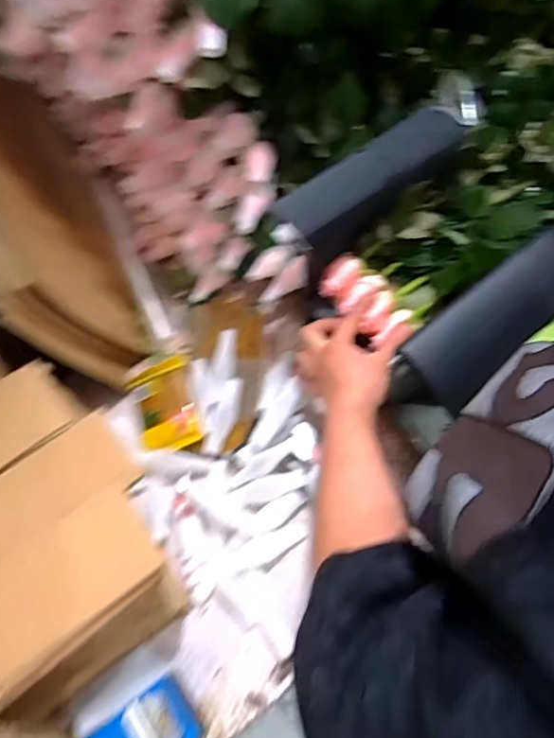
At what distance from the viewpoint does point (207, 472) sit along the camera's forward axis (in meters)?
0.599

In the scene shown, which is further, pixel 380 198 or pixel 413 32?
pixel 413 32

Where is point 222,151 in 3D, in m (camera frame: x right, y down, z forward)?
(-0.063, -0.251, 0.603)

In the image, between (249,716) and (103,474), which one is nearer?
(103,474)

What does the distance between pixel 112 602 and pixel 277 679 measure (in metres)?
0.207

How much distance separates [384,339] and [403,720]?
36.7cm

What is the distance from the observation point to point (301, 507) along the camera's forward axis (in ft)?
1.875

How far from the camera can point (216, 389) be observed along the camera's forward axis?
621 millimetres

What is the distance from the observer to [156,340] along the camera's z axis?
0.692 m

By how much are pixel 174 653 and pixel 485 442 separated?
43.4 cm

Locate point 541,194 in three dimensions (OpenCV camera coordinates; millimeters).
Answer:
(296, -196, 579)

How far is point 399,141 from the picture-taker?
0.536 metres

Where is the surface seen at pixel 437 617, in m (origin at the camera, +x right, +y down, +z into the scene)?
(0.068, 0.106, 0.225)

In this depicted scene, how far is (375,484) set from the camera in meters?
0.408

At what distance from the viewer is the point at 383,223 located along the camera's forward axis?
1.823 feet

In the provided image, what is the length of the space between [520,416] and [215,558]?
1.315ft

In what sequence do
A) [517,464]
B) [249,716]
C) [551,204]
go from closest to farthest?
[517,464] < [249,716] < [551,204]

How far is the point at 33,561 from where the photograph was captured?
16.62 inches

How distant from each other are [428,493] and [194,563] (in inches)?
13.62

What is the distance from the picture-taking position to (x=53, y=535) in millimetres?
429

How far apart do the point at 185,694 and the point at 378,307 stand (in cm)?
42.6

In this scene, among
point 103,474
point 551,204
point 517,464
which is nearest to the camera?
point 517,464

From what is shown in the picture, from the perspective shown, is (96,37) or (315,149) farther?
(315,149)
